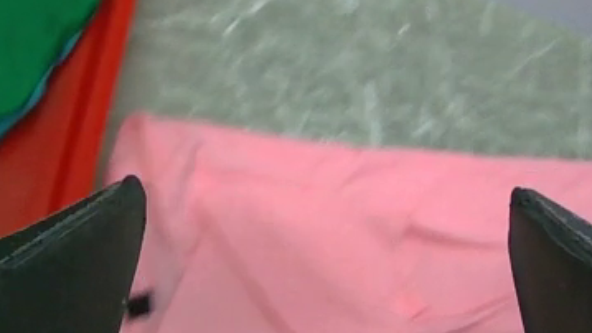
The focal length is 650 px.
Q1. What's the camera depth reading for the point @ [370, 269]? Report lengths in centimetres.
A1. ~52.1 centimeters

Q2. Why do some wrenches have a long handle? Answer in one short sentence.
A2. A longer handle gives more leverage, so it is easier to turn a tight bolt.

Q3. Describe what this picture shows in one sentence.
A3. A blurry close view of a crumpled pink cloth on a mottled grey surface, with red and green material at the upper left and a dark gripper jaw on each side.

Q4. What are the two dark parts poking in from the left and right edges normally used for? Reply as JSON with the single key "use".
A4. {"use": "gripping and holding objects"}

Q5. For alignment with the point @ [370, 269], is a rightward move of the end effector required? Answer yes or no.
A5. yes

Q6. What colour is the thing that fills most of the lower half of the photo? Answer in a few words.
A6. Light pink

